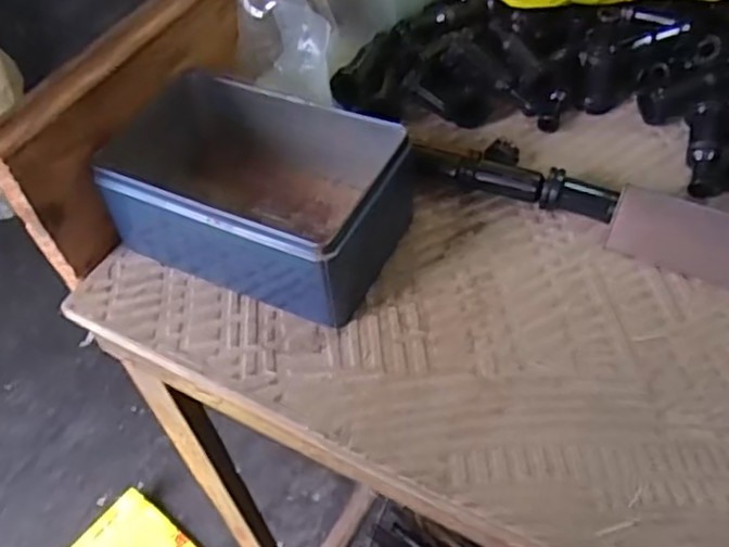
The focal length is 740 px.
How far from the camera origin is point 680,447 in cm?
32.5

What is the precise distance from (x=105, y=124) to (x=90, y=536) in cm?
89.9

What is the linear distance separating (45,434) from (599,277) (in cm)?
113.0

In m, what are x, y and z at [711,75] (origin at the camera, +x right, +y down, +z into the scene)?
(0.212, -0.121, 0.450)

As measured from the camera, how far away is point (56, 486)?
1205mm

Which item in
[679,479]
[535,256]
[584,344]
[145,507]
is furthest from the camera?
[145,507]

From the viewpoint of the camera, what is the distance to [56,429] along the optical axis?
1.26 metres

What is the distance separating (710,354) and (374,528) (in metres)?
0.71

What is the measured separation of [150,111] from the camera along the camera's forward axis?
0.42 meters

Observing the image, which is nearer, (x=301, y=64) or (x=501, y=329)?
(x=501, y=329)

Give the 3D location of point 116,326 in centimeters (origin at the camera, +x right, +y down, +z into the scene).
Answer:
(-13.3, 2.8, 39.6)

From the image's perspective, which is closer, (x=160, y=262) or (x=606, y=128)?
(x=160, y=262)

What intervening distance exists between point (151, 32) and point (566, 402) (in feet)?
0.95

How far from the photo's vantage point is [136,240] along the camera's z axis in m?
0.43

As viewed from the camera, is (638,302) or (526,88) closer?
(638,302)

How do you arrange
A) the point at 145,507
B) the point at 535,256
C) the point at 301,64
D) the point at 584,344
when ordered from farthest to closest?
the point at 145,507 > the point at 301,64 > the point at 535,256 > the point at 584,344

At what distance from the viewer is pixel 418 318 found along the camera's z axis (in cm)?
38.0

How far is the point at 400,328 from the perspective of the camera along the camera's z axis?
0.38 metres

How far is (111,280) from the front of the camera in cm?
41.4

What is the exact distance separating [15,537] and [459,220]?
41.73 inches

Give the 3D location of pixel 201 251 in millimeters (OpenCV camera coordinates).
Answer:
(-94, -13, 422)

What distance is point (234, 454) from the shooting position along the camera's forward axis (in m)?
1.18

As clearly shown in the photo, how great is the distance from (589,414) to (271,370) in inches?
6.04
